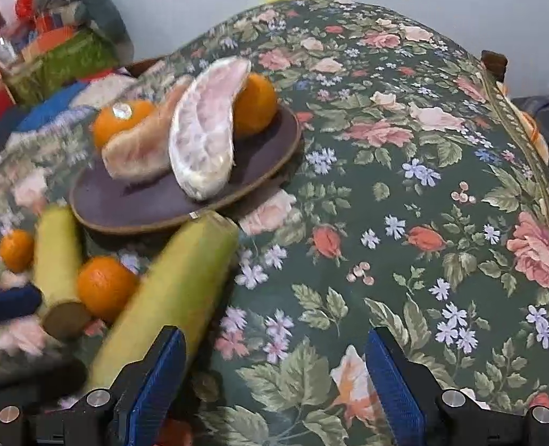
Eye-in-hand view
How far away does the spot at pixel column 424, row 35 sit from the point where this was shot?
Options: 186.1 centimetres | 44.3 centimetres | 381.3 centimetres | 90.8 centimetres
44.3 centimetres
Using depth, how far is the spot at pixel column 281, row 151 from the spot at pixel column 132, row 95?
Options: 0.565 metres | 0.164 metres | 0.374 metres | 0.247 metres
0.374 metres
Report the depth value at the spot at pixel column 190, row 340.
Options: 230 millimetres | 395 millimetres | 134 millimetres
134 millimetres
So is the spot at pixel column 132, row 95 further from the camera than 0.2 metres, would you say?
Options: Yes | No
Yes
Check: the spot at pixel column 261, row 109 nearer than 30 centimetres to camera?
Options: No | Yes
Yes
